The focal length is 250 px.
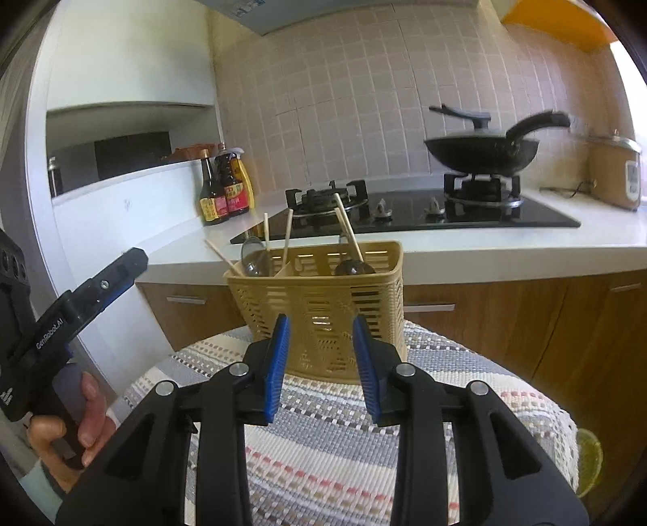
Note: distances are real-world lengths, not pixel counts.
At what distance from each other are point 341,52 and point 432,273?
85.7 centimetres

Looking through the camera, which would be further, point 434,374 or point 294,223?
point 294,223

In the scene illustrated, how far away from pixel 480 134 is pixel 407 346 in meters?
0.43

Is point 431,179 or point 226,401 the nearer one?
point 226,401

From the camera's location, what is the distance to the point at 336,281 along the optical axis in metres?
0.20

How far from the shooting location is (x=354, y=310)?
21.5 cm

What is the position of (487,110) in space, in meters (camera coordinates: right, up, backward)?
(0.575, 0.536, -0.602)

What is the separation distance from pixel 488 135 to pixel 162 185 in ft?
2.94

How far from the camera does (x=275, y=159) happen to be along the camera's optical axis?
91.5cm

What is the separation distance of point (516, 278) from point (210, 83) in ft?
4.03

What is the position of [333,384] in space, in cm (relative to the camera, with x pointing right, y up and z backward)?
(1.3, -14.2, -26.9)

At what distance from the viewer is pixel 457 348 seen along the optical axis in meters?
0.26

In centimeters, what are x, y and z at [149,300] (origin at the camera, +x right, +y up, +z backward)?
(-50.2, -10.5, -58.9)

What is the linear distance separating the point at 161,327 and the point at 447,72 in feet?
4.17

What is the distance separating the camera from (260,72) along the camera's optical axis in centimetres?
76.2

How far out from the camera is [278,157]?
908 millimetres

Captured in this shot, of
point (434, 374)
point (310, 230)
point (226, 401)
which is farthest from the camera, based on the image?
point (310, 230)

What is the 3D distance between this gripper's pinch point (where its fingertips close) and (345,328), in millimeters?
104

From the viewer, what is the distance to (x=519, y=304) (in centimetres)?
30.5

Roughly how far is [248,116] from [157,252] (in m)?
0.65

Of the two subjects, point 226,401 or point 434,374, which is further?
point 434,374

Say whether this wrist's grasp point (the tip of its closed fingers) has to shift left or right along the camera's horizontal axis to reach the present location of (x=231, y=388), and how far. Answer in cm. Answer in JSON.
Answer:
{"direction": "left", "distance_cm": 3.0}

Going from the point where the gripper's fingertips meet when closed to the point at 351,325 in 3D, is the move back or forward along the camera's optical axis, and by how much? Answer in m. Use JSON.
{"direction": "forward", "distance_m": 0.095}

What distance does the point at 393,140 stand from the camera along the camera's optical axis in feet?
2.51

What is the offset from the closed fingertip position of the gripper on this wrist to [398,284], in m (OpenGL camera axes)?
(0.063, 0.019, -0.076)

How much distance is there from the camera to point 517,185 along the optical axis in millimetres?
467

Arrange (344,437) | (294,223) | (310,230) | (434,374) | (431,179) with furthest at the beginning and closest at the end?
(431,179), (294,223), (310,230), (434,374), (344,437)
